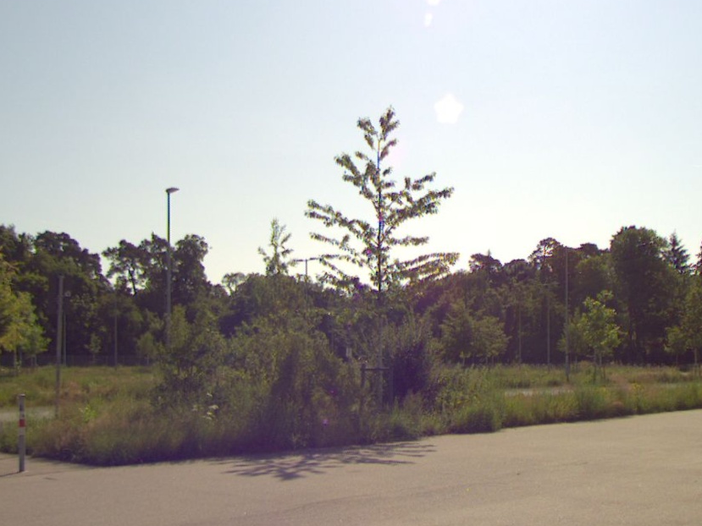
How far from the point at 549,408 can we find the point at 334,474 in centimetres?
1016

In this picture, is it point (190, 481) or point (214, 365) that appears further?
point (214, 365)

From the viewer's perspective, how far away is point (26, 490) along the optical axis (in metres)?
8.70

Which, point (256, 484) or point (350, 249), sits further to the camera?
point (350, 249)

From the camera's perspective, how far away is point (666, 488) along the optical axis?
8.37 metres

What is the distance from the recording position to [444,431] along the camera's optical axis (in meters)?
15.9

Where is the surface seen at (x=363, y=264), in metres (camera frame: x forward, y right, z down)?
(17.22, 0.24, 0.03)

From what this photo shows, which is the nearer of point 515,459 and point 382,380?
point 515,459

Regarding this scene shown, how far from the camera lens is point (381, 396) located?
17.0 meters

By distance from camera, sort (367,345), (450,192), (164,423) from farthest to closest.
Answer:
(367,345), (450,192), (164,423)

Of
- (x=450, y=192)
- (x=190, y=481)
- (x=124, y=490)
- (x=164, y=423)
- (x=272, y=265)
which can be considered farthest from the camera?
(x=272, y=265)

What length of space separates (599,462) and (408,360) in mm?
7926

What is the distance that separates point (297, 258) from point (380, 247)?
23139 mm

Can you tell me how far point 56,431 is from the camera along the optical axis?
1257cm

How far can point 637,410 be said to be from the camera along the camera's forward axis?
21.5 meters

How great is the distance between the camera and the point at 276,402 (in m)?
13.2

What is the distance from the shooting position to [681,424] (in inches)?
689

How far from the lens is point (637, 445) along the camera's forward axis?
1303 cm

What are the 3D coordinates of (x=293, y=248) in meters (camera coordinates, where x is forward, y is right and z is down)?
(38.54, -2.66, -0.63)

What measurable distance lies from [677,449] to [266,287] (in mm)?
28180

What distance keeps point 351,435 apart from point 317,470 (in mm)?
3853

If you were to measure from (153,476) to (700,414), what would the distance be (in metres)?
14.9

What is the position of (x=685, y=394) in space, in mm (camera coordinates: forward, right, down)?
(23485, 9355, 3555)
